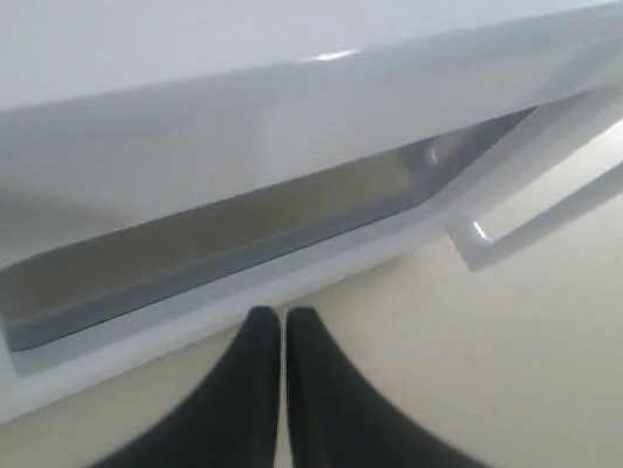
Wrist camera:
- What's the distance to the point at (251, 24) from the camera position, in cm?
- Somewhere near 9.9 centimeters.
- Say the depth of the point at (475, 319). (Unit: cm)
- The camera is 40.4 centimeters from the point at (475, 319).
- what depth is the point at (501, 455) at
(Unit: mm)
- Close to 365 millimeters.
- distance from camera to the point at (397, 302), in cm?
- It's 38.8 centimeters away.
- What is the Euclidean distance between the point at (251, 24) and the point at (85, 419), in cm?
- ~25.8 centimeters
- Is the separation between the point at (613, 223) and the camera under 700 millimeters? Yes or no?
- yes
